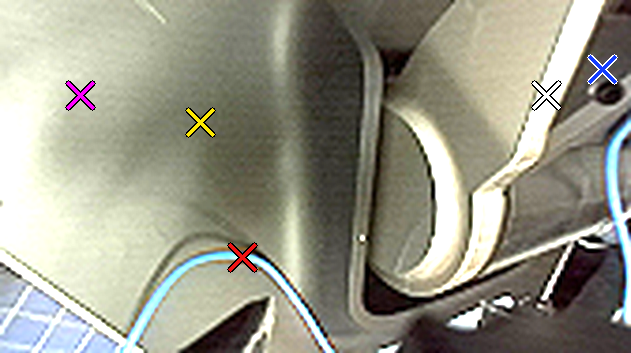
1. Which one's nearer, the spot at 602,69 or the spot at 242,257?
Looks like the spot at 602,69.
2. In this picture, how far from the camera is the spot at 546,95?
12.2 centimeters or so.
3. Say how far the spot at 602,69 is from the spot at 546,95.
The distance is about 1.7 centimeters.
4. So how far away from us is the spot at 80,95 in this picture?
It's roughly 15.4 centimeters from the lens.
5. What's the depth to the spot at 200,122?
Depth: 17.9 centimeters.
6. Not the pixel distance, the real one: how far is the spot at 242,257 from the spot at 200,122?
roughly 8.1 centimeters
